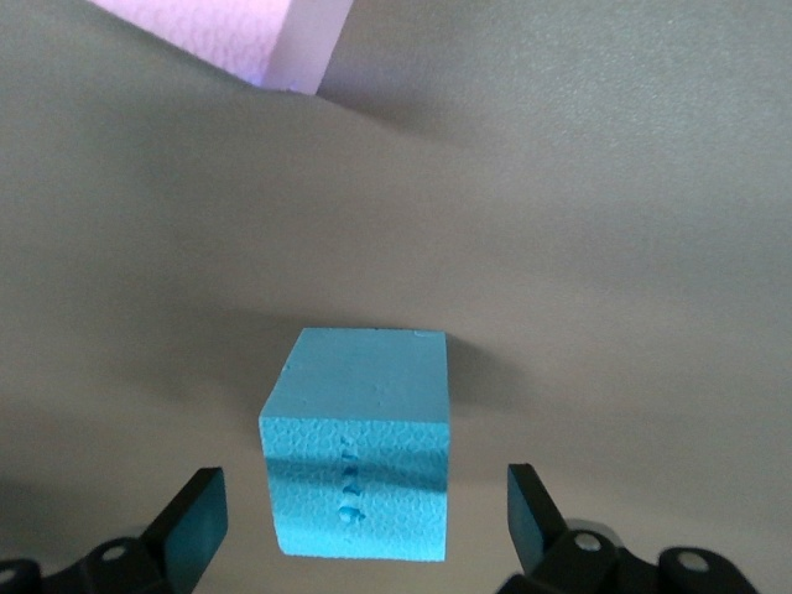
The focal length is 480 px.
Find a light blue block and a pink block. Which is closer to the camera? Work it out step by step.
Light blue block: pixel (353, 421), depth: about 14.3 cm
Pink block: pixel (276, 43), depth: about 10.5 cm
Compare the depths: 10.5 < 14.3
Answer: pink block
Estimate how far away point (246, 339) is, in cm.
20.2
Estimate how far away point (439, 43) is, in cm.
15.6
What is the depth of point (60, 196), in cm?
18.1
